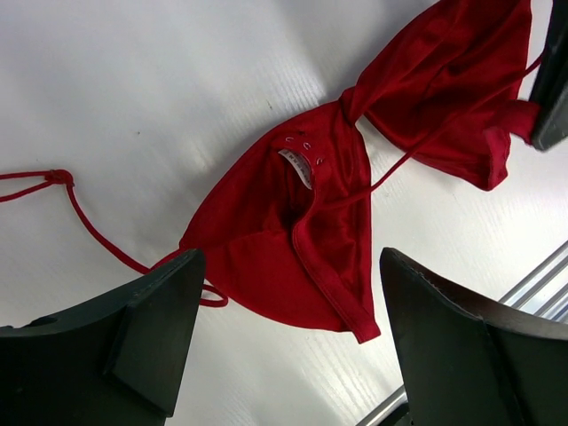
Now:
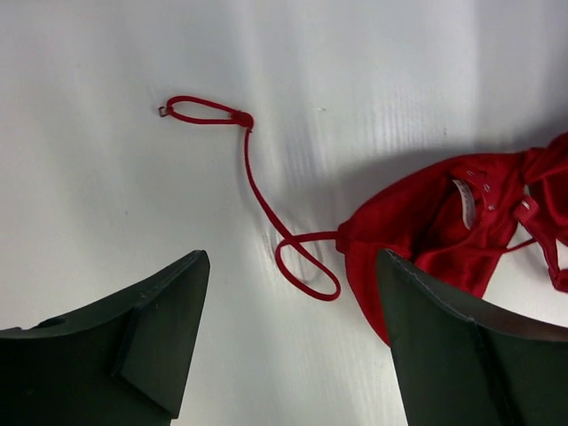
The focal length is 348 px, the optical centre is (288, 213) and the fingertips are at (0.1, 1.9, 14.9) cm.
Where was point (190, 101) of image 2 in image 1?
out of view
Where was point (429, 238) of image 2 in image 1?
[293, 210]
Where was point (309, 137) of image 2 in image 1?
[137, 165]
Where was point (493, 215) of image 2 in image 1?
[326, 166]
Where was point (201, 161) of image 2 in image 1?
[37, 232]
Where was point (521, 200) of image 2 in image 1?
[357, 137]
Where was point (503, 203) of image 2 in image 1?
[340, 148]
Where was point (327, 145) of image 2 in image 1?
[160, 165]
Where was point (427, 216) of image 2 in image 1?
[282, 191]
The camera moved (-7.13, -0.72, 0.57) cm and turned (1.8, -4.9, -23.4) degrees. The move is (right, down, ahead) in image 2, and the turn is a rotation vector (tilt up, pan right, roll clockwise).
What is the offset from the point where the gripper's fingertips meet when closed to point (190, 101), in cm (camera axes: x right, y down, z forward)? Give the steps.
Same point in image 1: out of view, so can't triangulate
Depth by eye: about 20.0 cm
Right of the camera = (x - centre x) * depth / focal length = (190 - 288) * 20.0 / 348 = -5.6 cm
Down from the camera = (y - centre y) * depth / focal length = (101 - 213) * 20.0 / 348 = -6.4 cm
From the fingertips = (right, down, depth) - fingertips = (-5.6, -6.4, 20.0) - (0.1, 1.9, 14.9) = (-5.7, -8.3, 5.1) cm
Between the fingers? no
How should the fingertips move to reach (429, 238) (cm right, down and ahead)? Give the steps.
Same point in image 1: (293, 210)
Lens distortion: small
Without the rotation = (293, 210) rotated by (-1.8, 4.9, 23.4) degrees = (321, 229)
Parallax in x = 321 - 429 = -108 px
Pixels from centre = 321 - 288 = 33 px
Depth = (focal length * move right - pixels from centre * move ahead) / parallax = (348 * (-7.13) - 33 * 0.57) / (-108) = (-2481.24 - 18.81) / (-108) = -2500.05 / (-108) = 23.1 cm
Right of the camera = (x - centre x) * depth / focal length = (429 - 288) * 23.1 / 348 = 9.4 cm
Down from the camera = (y - centre y) * depth / focal length = (238 - 213) * 23.1 / 348 = 1.7 cm
From the fingertips = (right, down, depth) - fingertips = (9.4, 1.7, 23.1) - (0.1, 1.9, 14.9) = (9.3, -0.2, 8.2) cm
Between the fingers? no
